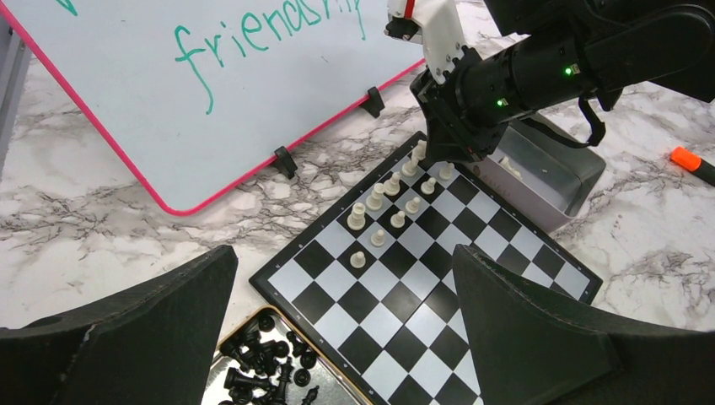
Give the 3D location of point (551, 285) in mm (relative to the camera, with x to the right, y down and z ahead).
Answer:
(214, 89, 408)

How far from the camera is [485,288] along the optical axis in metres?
0.111

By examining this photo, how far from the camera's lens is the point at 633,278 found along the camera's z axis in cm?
44.6

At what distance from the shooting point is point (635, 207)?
0.495 meters

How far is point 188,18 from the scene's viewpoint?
0.328 meters

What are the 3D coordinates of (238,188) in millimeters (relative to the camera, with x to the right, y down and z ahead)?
(-141, -21, 421)

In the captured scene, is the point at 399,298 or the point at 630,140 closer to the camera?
the point at 399,298

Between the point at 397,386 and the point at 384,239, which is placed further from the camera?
the point at 384,239

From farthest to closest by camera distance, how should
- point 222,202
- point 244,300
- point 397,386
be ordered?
point 222,202
point 244,300
point 397,386

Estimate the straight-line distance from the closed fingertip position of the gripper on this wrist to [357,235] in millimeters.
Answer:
250

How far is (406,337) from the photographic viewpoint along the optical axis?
0.360 meters

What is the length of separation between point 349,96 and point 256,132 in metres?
0.128

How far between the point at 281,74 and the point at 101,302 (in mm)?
350

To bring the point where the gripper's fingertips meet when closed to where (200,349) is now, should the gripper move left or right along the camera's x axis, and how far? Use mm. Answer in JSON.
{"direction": "left", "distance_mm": 43}

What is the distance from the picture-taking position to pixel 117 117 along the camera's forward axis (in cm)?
31.7

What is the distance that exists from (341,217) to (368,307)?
0.102 metres

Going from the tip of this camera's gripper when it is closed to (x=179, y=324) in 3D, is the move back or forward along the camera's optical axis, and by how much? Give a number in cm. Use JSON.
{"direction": "back", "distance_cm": 4.9}

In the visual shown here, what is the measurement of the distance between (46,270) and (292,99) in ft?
0.982

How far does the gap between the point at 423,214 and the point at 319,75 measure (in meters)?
0.201

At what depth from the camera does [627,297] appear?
1.422ft

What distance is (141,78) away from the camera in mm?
319

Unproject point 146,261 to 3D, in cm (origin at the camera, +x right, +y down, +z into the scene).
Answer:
(-22.0, 5.6, 37.2)

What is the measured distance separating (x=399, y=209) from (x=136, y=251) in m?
0.283

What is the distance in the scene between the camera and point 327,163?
0.454 m

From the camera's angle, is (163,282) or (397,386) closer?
(163,282)

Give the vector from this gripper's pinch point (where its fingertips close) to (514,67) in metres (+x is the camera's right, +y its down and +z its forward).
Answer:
(0.124, -0.125, 0.126)

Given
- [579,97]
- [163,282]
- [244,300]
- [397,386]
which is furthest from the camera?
[244,300]
